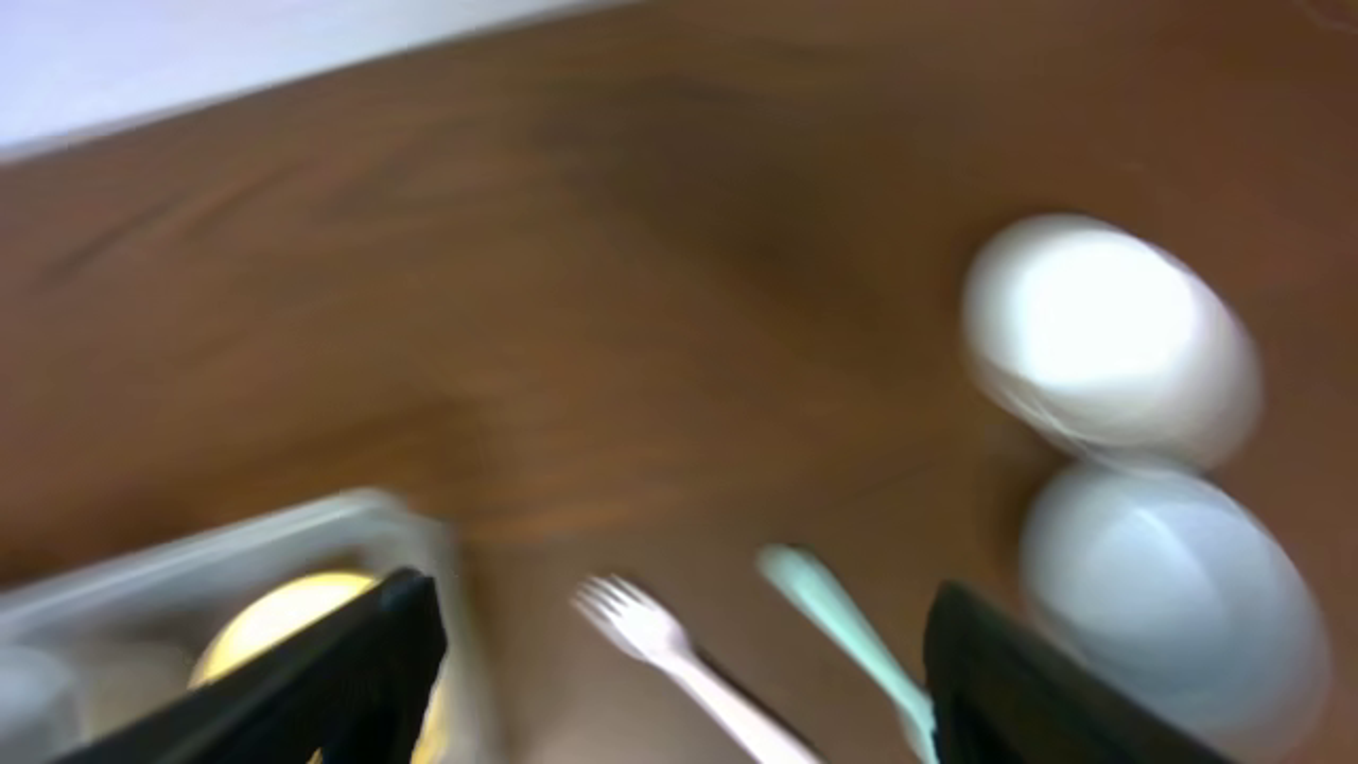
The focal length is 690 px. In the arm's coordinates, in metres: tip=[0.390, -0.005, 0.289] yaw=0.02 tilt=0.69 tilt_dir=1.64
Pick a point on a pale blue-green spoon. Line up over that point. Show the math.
Pale blue-green spoon: at (794, 571)
Going straight down, the gripper lands at: (697, 582)
Offset right in the image ≈ 0.053 m
Offset up in the image ≈ 0.006 m
Image right, in the arm's axes = (cos(yaw), sin(yaw)) = (cos(0.02), sin(0.02)) = (1.000, 0.020)
Image up, in the arm's axes = (-sin(yaw), cos(yaw)) = (-0.020, 1.000)
Move = offset right · image right + offset up · image up = 0.053 · (1.000, 0.020) + 0.006 · (-0.020, 1.000) = (0.053, 0.007) m
Target = tip + move = (0.390, -0.005) + (0.053, 0.007) = (0.443, 0.002) m
Distance to move = √(0.053² + 0.007²) = 0.053 m
Lined up before the move (within 0.02 m)? 0.053 ≥ 0.02, so no
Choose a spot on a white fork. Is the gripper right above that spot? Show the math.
White fork: at (633, 622)
Going straight down, the gripper lands at: (697, 582)
Offset right in the image ≈ -0.035 m
Offset up in the image ≈ -0.021 m
Image right, in the arm's axes = (cos(yaw), sin(yaw)) = (cos(0.02), sin(0.02)) = (1.000, 0.020)
Image up, in the arm's axes = (-sin(yaw), cos(yaw)) = (-0.020, 1.000)
Move = offset right · image right + offset up · image up = -0.035 · (1.000, 0.020) + (-0.021) · (-0.020, 1.000) = (-0.035, -0.022) m
Target = tip + move = (0.390, -0.005) + (-0.035, -0.022) = (0.355, -0.027) m
Distance to move = √((-0.035)² + (-0.022)²) = 0.041 m
Lined up (within 0.02 m)? 0.041 ≥ 0.02, so no
